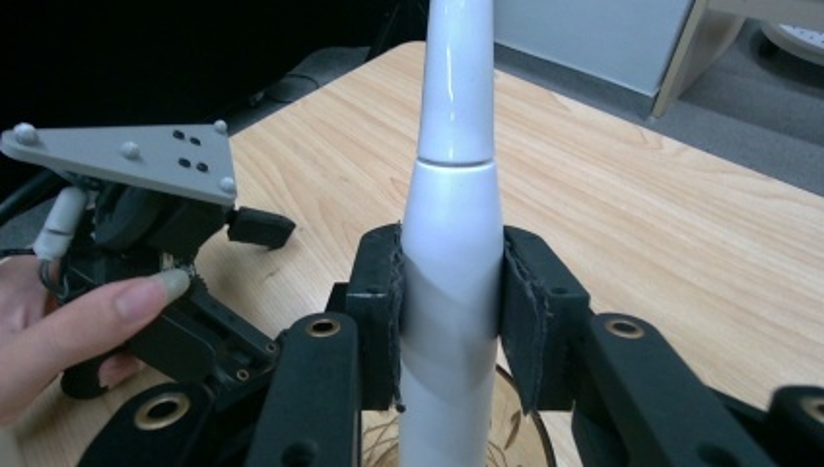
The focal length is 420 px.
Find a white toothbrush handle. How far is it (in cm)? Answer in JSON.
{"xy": [453, 234], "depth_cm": 8.5}
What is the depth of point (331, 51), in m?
1.621
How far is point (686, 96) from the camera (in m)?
1.305
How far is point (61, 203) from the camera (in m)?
0.170
